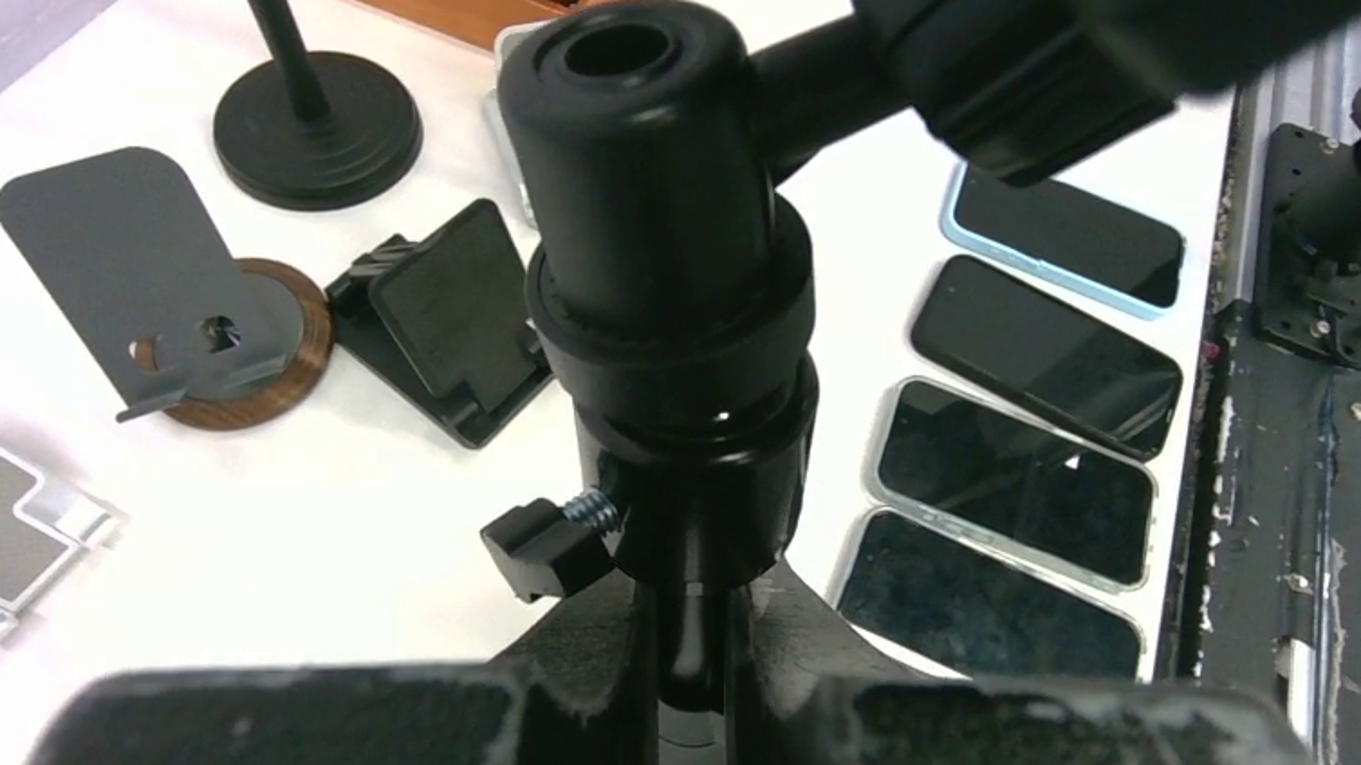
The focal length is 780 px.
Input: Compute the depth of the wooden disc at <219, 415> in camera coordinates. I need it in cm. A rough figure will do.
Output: 37 cm
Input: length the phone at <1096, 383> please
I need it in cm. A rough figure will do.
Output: 15 cm
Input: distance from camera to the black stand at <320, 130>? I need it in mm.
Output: 438 mm
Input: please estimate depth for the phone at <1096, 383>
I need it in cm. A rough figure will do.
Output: 44 cm
